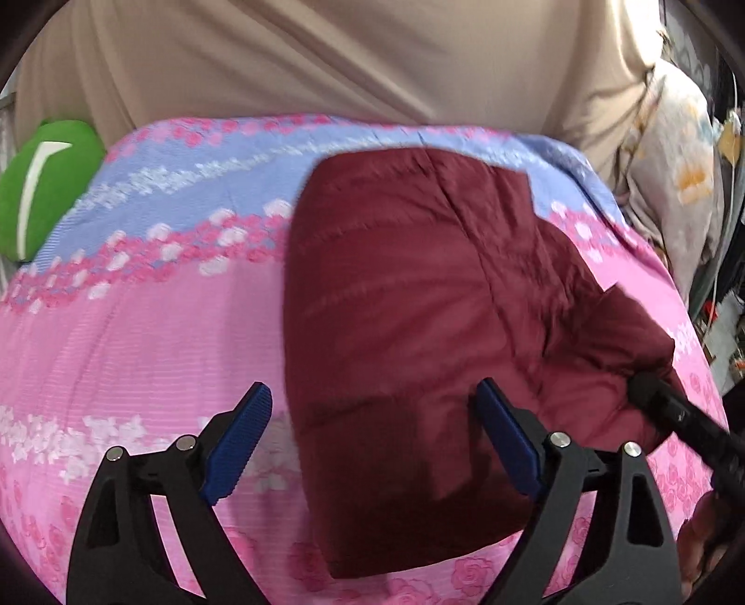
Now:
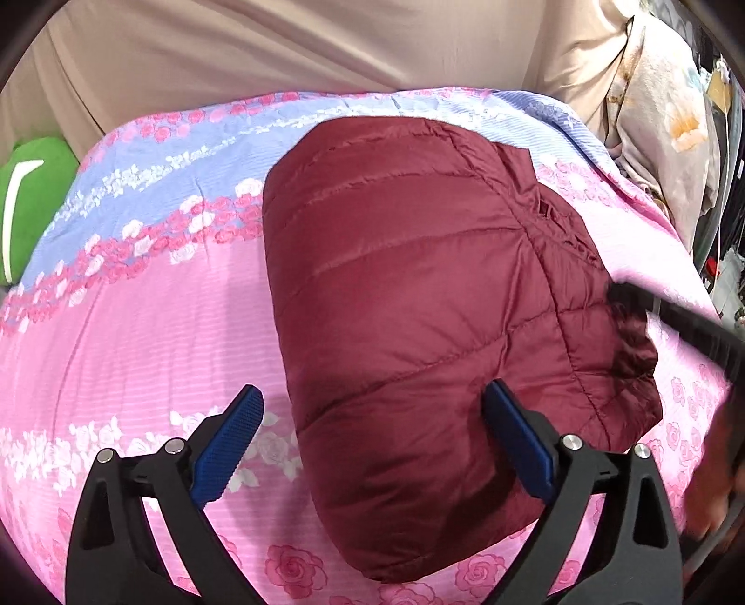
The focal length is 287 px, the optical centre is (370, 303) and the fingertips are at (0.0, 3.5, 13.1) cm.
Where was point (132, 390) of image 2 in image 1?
[158, 392]
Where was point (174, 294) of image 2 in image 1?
[205, 305]
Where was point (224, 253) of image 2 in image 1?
[255, 271]
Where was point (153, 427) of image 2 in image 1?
[180, 430]
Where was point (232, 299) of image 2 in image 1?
[260, 316]
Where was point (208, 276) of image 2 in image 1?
[239, 291]
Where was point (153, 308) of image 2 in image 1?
[183, 316]
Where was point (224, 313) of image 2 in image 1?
[252, 329]
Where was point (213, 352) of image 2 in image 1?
[238, 364]
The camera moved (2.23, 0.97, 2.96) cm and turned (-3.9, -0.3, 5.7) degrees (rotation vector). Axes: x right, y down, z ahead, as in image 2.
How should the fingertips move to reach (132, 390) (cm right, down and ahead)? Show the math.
In image 1: (158, 392)
Lens distortion: too large to triangulate
Depth by eye: about 16.8 cm
Right of the camera: about -19.8 cm
Down from the camera: about 7.2 cm
Offset = (right, down, depth) - fingertips = (-19.8, 7.2, 16.8) - (0.0, 3.5, 13.1) = (-19.8, 3.7, 3.7) cm
If I closed now, would that point be between the fingertips? no
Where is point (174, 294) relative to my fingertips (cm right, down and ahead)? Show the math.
In image 1: (205, 305)
Lens distortion: too large to triangulate
Depth by eye: about 23.3 cm
Right of the camera: about -19.2 cm
Down from the camera: about -0.9 cm
Offset = (right, down, depth) - fingertips = (-19.2, -0.9, 23.3) - (0.0, 3.5, 13.1) = (-19.2, -4.4, 10.2) cm
If I closed now, would that point be between the fingertips? no
